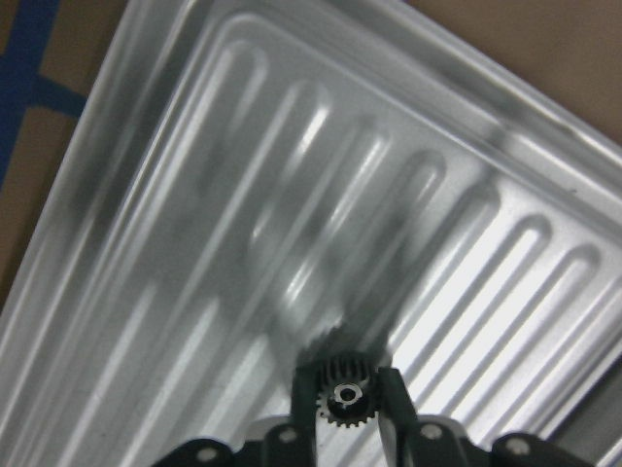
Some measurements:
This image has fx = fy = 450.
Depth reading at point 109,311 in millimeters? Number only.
145
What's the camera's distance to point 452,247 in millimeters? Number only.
141
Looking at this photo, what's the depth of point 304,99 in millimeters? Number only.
127
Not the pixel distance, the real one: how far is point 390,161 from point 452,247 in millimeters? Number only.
34
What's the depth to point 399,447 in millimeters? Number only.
120
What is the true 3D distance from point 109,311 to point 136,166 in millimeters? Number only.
49
